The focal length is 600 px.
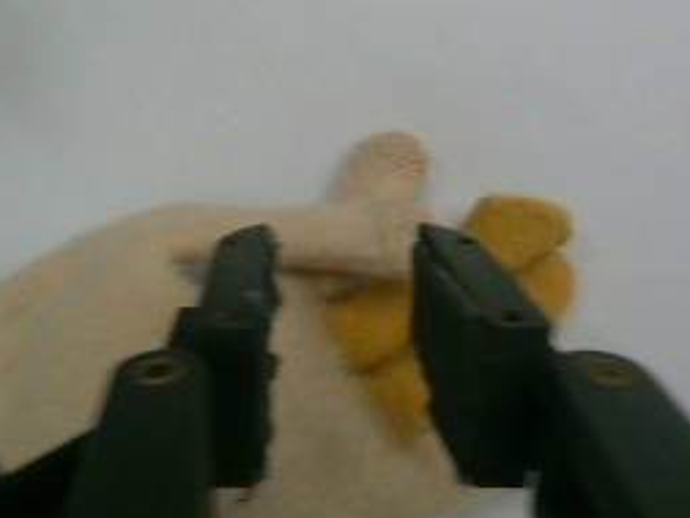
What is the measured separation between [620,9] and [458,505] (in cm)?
17.9

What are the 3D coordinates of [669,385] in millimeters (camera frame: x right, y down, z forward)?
(79, 31, 153)

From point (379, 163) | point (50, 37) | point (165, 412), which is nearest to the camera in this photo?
point (165, 412)

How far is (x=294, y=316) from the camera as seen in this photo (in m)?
0.137

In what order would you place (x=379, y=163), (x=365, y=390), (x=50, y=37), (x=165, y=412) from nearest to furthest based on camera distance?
(x=165, y=412)
(x=365, y=390)
(x=379, y=163)
(x=50, y=37)

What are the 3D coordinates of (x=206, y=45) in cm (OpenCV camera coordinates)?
(-4.8, -7.4, 20.0)

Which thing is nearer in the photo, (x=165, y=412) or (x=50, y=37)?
(x=165, y=412)

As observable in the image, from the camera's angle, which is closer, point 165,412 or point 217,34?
point 165,412

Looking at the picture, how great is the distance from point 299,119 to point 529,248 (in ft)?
0.264

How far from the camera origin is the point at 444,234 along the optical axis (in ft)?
0.323

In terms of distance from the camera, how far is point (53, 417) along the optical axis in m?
0.111

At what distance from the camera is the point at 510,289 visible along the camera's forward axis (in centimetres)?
8.3

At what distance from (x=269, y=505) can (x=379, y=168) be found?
99 mm

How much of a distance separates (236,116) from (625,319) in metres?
0.125

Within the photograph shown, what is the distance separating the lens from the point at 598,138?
188 millimetres

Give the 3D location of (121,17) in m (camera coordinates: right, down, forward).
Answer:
(-0.080, -0.087, 0.205)

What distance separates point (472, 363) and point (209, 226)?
0.307 feet

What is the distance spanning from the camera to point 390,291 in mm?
147

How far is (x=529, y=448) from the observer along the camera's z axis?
7.9 centimetres

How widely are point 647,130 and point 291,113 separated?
110 millimetres

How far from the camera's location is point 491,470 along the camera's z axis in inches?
3.12

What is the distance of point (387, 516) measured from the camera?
12.5 centimetres

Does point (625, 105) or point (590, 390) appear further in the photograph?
point (625, 105)
